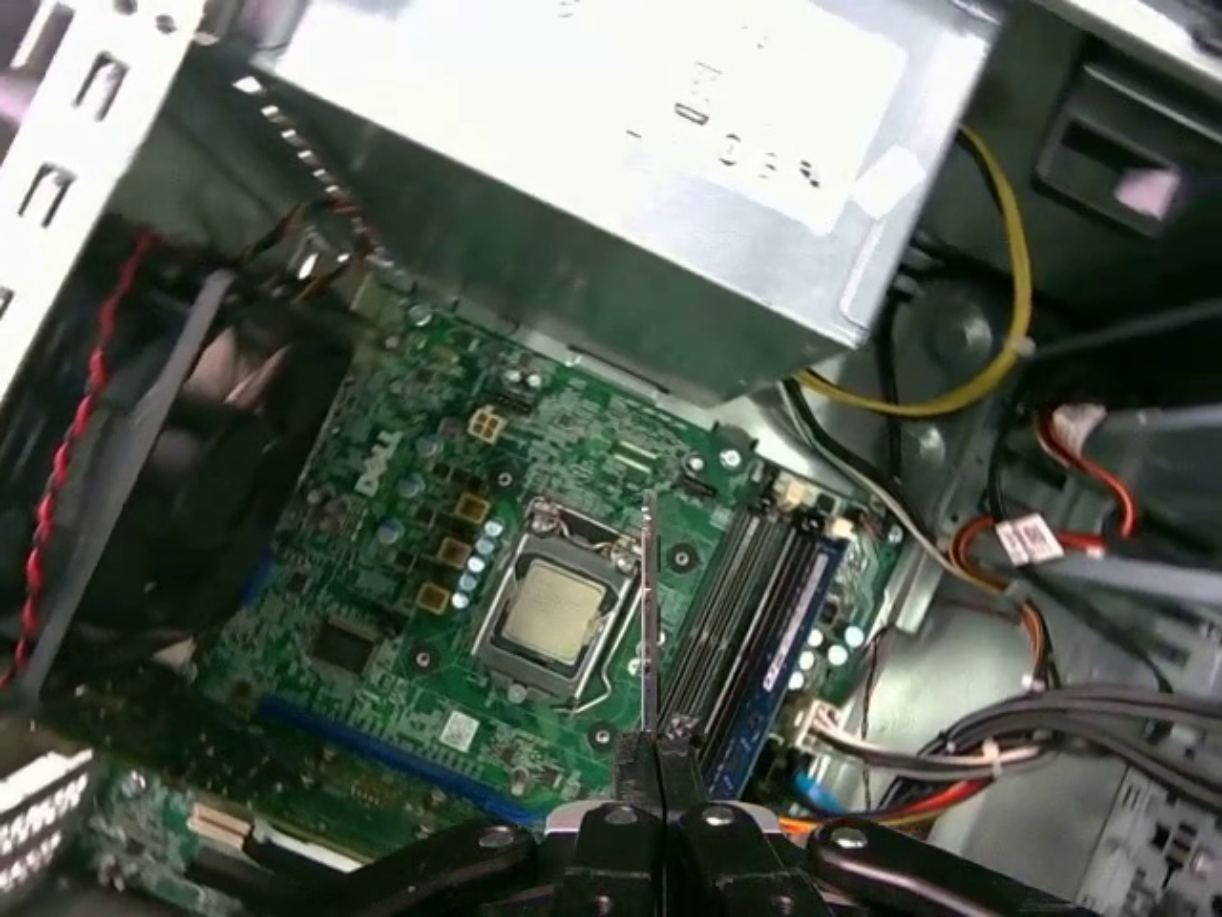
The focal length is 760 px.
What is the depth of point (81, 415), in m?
0.137
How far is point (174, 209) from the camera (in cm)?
17.6
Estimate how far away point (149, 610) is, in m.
0.184
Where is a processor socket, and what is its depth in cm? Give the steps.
Pixel: (566, 591)
Endpoints: (527, 686), (595, 521)
Size in the image = √((595 − 527)² + (686 − 521)²) = 178 px
Real size ≈ 6.7 cm
Depth = focal length × real size ÷ size in the image = 760 × 6.7 ÷ 178 = 28.6 cm
